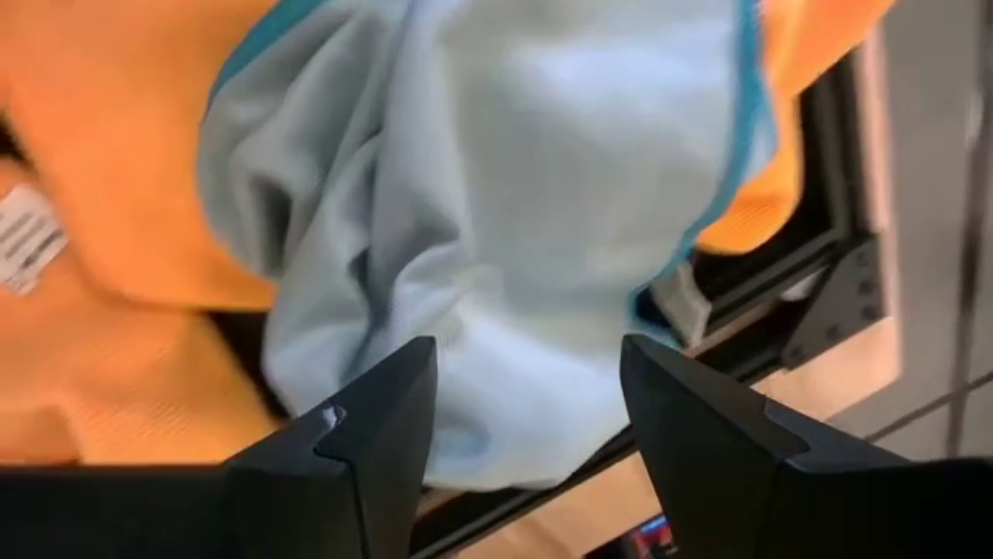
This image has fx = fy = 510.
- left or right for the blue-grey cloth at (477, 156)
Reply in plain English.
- Relative to the end effector, the blue-grey cloth at (477, 156) falls on the left.
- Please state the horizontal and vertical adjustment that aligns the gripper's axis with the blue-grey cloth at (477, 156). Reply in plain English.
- In the tool frame, pointing the fingers straight at the blue-grey cloth at (477, 156) calls for a shift of 1.5 centimetres to the left and 4.1 centimetres up.
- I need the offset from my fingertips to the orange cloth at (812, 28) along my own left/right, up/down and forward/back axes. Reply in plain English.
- The TCP reaches the orange cloth at (812, 28) after a tool-frame translation of 8.3 centimetres to the right, 7.3 centimetres up and 6.9 centimetres forward.
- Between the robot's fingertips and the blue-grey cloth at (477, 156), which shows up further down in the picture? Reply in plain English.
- In the picture, the robot's fingertips appear further down.
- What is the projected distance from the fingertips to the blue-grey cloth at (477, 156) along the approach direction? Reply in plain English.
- Measured along the approach axis, the fingertips are short of the blue-grey cloth at (477, 156) by 2.6 centimetres.
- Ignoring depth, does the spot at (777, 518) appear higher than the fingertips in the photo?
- No.
